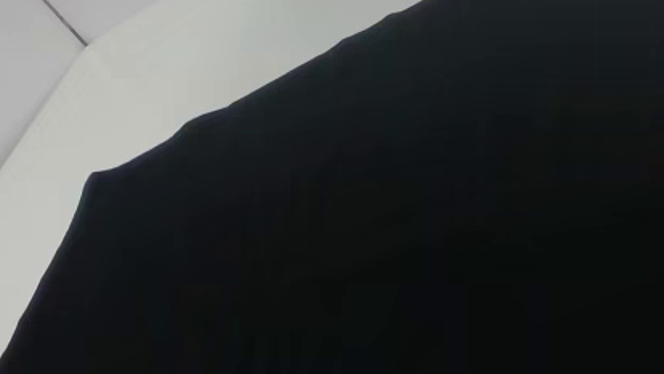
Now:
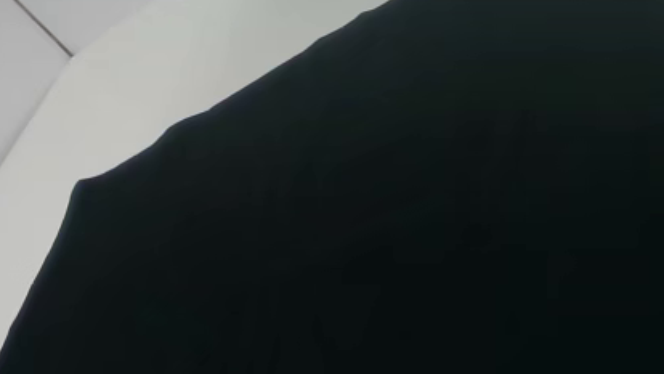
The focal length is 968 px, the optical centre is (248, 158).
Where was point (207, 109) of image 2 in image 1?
[226, 106]
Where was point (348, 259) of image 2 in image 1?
[373, 271]
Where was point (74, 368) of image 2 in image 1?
[84, 367]
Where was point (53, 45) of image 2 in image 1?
[67, 33]
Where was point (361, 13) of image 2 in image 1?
[388, 15]
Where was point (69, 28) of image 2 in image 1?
[84, 16]
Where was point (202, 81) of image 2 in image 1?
[221, 77]
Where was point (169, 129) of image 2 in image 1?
[186, 124]
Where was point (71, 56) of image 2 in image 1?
[85, 46]
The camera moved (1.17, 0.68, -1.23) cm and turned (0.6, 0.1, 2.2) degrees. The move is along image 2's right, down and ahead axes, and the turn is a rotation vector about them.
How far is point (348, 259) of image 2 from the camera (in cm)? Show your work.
In image 1: (373, 271)
Lens distortion: small
Without the rotation = (373, 271) rotated by (-0.6, -0.1, -2.2) degrees = (376, 276)
Parallax in x = 376 - 348 = 28 px
Pixels from centre = 376 - 248 = 128 px
Depth = (focal length × move right - pixels from centre × move ahead) / parallax = (968 × 1.17 - 128 × (-1.23)) / 28 = (1132.56 - (-157.44)) / 28 = 1290 / 28 = 46.1 cm
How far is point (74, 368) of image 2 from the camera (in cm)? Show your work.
In image 1: (84, 367)
Lens distortion: small
Without the rotation = (84, 367) rotated by (-0.6, -0.1, -2.2) degrees = (90, 384)
Parallax in x = 90 - 74 = 16 px
Pixels from centre = 90 - 248 = -158 px
Depth = (focal length × move right - pixels from centre × move ahead) / parallax = (968 × 1.17 - (-158) × (-1.23)) / 16 = (1132.56 - 194.34) / 16 = 938.22 / 16 = 58.6 cm
